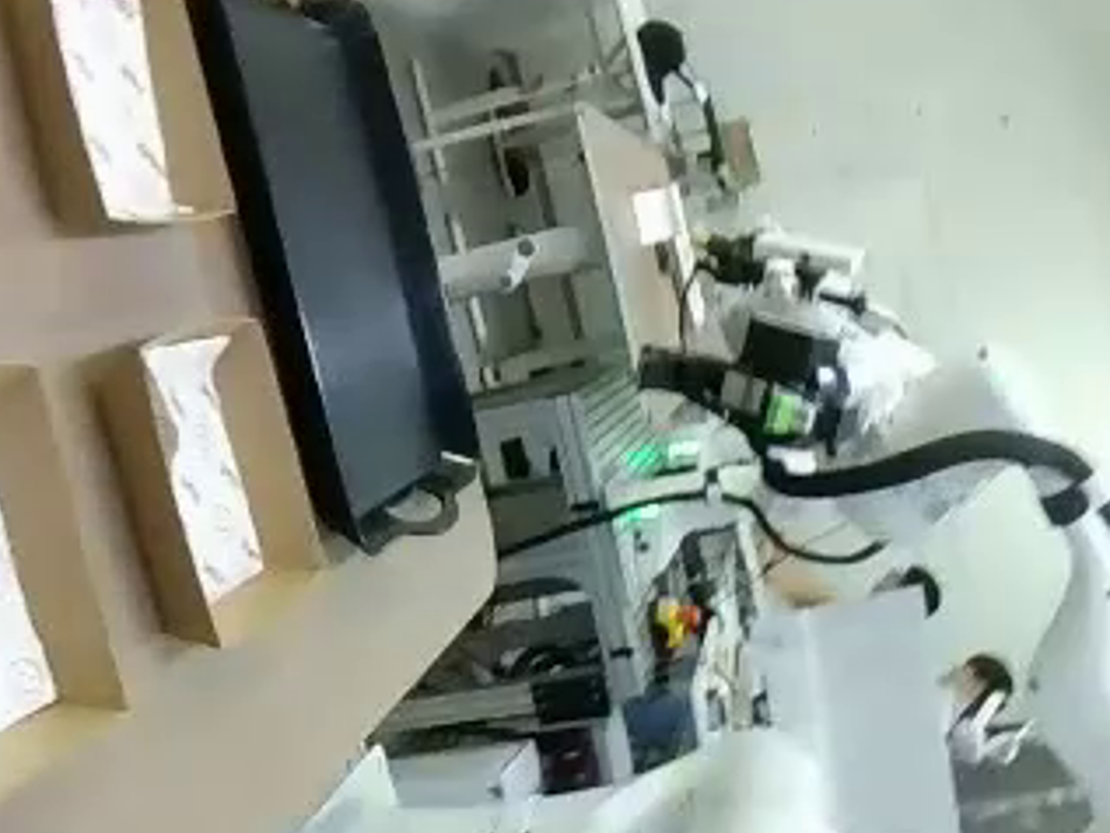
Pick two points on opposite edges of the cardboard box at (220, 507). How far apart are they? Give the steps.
True size: about 15.2 cm
Edges: (173, 339), (255, 632)
Apparent size = sqrt((255 - 173)^2 + (632 - 339)^2) = 304 px
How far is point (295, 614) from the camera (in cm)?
70.7
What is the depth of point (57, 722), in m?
0.471
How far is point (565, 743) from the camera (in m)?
2.648
